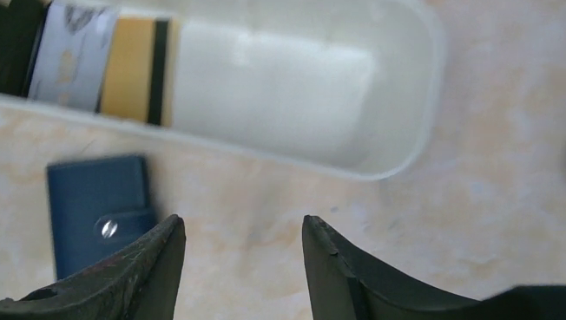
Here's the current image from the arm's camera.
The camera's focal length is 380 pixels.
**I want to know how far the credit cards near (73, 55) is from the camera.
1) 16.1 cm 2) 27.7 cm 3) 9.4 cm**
2

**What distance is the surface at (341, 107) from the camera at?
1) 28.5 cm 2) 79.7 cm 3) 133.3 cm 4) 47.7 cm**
1

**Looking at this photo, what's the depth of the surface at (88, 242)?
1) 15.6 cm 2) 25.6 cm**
2

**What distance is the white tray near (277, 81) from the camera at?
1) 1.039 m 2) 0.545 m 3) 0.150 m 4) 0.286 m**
4

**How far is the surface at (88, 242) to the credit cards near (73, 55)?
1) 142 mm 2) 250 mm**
1

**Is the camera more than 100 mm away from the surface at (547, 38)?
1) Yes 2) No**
1

